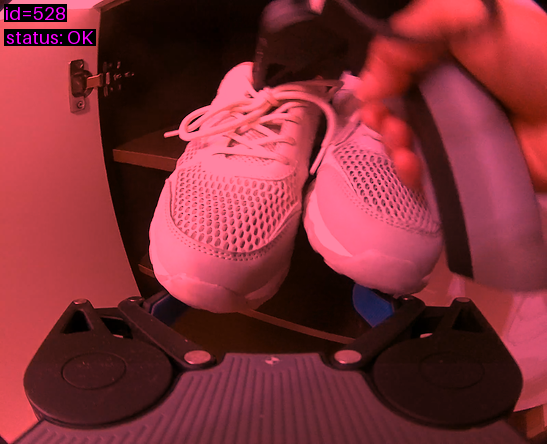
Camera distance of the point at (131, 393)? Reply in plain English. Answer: Its depth is about 4.1 centimeters.
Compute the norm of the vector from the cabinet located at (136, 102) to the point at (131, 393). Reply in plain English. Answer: My estimate is 34.1 centimeters.
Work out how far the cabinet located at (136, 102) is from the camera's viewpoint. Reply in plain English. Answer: Maybe 27.5 centimeters.
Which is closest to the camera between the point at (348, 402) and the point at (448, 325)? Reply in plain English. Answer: It looks like the point at (348, 402) is nearer.
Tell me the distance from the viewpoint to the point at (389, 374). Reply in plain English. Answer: That's 5.0 centimeters.
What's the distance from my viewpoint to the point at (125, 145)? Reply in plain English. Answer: Around 28.0 centimeters.
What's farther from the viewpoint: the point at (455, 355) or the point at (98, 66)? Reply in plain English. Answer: The point at (98, 66), by depth.
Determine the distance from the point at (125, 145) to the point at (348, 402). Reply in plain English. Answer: ~34.6 centimeters
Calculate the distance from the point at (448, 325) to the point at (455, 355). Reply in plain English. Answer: Straight line: 2.0 centimeters.
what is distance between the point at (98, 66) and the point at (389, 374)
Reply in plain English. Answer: 35.0 centimeters
